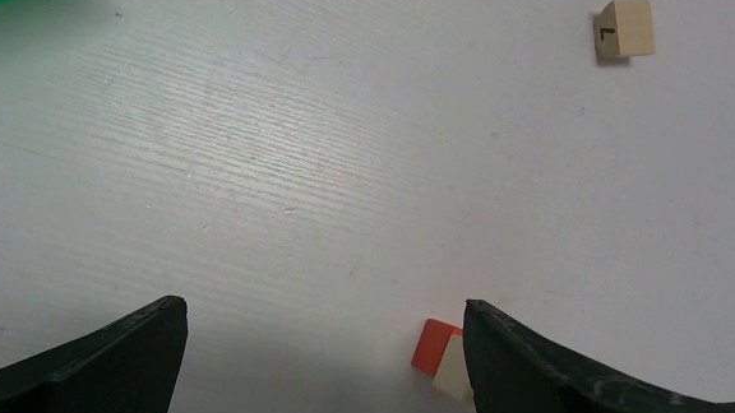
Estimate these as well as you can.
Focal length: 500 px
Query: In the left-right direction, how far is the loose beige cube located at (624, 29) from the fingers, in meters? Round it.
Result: Right by 0.18 meters.
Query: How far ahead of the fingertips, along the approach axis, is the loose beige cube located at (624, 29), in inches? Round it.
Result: 9 inches.
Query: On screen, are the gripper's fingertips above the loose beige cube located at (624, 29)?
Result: No.
